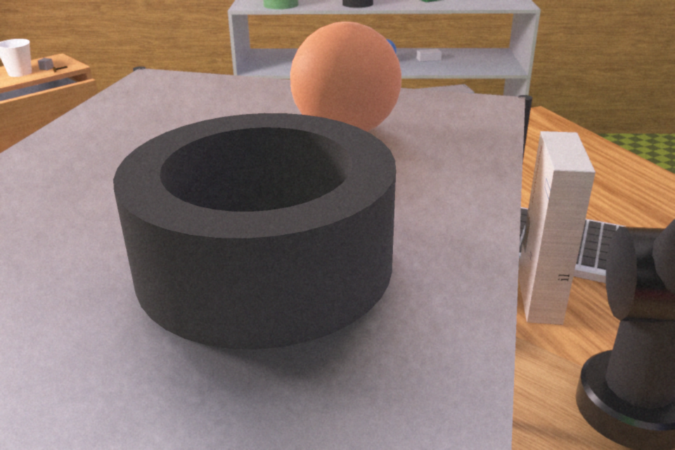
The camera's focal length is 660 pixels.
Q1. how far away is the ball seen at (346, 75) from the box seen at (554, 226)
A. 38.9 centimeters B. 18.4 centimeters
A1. A. 38.9 centimeters

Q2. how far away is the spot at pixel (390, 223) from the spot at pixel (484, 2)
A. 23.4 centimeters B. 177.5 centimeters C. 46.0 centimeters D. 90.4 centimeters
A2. B. 177.5 centimeters

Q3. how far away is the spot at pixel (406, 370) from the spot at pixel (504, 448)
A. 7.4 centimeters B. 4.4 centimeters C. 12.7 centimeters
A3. B. 4.4 centimeters

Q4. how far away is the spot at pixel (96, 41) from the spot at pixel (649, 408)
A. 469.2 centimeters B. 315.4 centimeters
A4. B. 315.4 centimeters

